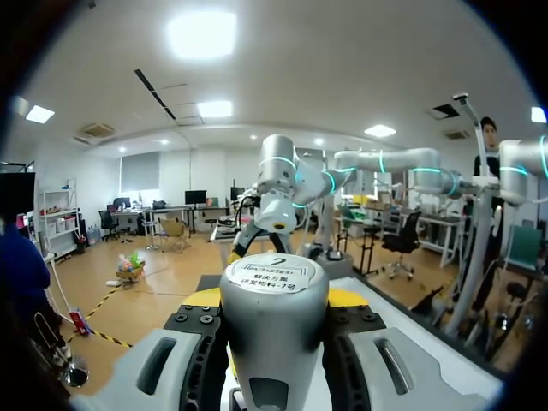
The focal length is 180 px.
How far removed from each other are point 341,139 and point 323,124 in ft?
3.297

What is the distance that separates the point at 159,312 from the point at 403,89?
161.91 inches

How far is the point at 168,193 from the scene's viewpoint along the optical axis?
4.438 metres

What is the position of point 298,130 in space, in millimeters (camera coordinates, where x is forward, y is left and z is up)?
(3890, -464, 1892)

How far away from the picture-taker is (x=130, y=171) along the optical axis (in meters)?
3.938

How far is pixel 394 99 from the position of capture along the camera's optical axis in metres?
2.044

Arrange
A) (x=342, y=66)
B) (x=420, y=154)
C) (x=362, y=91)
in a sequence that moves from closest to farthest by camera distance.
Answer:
(x=420, y=154) → (x=342, y=66) → (x=362, y=91)

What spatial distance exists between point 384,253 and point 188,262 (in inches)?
137.50

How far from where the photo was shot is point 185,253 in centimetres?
312.9

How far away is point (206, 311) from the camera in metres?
0.071

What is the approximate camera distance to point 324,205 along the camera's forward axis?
239.1 cm

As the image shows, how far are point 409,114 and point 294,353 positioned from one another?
386.0cm

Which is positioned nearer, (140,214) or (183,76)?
(183,76)

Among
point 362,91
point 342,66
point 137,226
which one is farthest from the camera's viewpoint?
point 137,226

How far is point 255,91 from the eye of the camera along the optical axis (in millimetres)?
2252

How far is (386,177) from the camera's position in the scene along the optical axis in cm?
472.8

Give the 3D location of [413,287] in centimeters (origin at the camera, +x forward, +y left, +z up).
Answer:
(162.7, -165.3, -92.3)

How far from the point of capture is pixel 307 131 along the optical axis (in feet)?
13.003

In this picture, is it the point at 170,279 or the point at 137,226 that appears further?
the point at 137,226

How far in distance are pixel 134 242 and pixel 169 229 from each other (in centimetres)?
160.8

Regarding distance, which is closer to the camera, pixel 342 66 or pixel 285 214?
pixel 285 214

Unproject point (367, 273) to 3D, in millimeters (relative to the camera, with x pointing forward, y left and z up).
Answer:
(2174, -1226, -844)

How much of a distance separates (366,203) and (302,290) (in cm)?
490.2
